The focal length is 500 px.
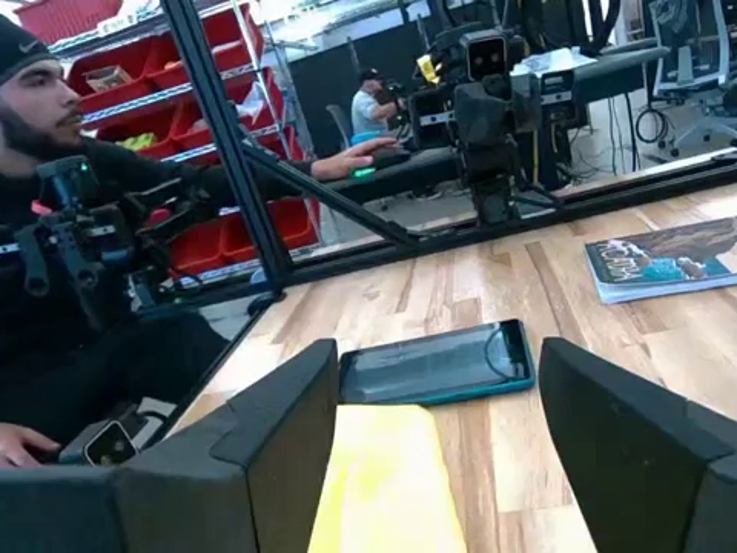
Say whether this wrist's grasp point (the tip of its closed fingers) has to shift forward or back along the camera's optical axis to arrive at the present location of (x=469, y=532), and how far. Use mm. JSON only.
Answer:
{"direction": "forward", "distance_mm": 186}

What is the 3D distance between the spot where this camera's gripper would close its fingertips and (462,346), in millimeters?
379

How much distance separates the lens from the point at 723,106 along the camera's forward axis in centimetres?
365.5

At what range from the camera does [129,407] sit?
494mm

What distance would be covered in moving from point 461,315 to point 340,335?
14.6 centimetres

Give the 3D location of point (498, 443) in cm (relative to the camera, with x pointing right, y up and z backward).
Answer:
(9.3, -11.9, -35.2)

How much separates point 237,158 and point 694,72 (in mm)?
4166

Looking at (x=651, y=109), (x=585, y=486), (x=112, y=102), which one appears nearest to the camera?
(x=585, y=486)

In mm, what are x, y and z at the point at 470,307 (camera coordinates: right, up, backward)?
(115, -35, -559)

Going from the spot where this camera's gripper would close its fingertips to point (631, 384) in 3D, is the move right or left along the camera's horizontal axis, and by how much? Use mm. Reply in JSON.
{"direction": "right", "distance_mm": 26}

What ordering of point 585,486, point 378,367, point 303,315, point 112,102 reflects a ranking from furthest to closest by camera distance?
point 112,102 → point 303,315 → point 378,367 → point 585,486

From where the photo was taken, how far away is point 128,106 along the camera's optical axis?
2955 millimetres

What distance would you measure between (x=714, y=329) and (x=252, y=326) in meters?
0.550

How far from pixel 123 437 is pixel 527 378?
14.04 inches

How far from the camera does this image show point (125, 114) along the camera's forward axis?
2972 mm

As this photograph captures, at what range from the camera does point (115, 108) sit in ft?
9.682

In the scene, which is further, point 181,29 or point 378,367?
point 181,29

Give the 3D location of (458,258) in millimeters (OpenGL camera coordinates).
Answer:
(129, 25, -709)

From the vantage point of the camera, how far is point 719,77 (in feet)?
11.778

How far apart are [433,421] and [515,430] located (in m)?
0.063

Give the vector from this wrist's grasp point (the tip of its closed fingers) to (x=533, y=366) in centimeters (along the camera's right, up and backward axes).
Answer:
(12.3, -5.7, -30.9)

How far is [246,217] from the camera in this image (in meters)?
0.819

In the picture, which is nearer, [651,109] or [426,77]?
[426,77]

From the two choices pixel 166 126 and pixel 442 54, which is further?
pixel 166 126

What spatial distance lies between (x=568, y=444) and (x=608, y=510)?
1.4 centimetres

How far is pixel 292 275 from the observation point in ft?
2.761

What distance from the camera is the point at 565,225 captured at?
0.706 metres
